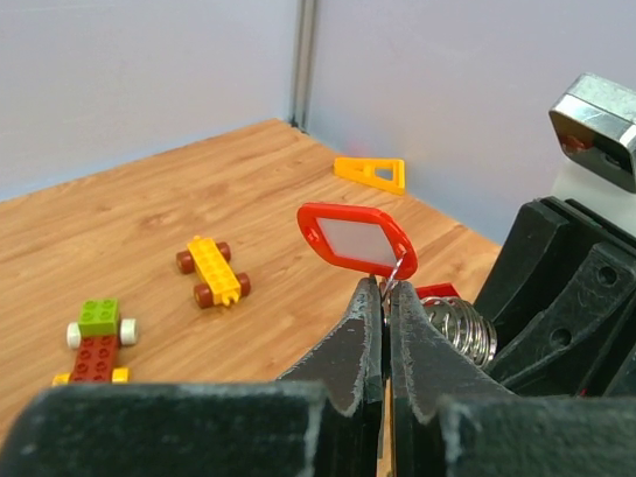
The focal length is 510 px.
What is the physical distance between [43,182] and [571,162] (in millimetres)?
750

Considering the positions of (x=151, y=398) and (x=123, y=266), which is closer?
(x=151, y=398)

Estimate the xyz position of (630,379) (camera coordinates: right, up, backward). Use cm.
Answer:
(27.2, -12.4, -40.5)

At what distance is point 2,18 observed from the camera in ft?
2.093

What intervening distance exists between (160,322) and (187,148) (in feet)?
1.288

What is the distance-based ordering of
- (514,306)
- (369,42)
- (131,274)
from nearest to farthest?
(514,306), (131,274), (369,42)

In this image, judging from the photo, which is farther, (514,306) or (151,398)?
(514,306)

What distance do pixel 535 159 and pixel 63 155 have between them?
691mm

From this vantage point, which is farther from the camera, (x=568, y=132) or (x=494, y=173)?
(x=494, y=173)

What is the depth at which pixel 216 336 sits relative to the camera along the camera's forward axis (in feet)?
1.927

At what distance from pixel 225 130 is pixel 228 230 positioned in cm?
29.2

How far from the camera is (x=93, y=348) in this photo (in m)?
0.528

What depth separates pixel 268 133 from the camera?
3.197 ft

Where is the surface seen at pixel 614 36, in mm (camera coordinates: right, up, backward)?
(380, 261, -595)

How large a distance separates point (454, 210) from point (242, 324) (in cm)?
45.7

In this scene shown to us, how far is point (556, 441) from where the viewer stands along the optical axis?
31mm

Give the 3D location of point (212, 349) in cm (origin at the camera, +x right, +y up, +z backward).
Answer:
(-11.2, -12.1, -57.3)

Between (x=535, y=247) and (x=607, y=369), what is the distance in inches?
2.67

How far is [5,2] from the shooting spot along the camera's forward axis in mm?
633

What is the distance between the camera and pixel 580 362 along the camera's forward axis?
20.9cm

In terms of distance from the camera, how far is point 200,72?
33.79 inches

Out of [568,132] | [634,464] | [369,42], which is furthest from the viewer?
[369,42]

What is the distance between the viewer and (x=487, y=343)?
0.210 m
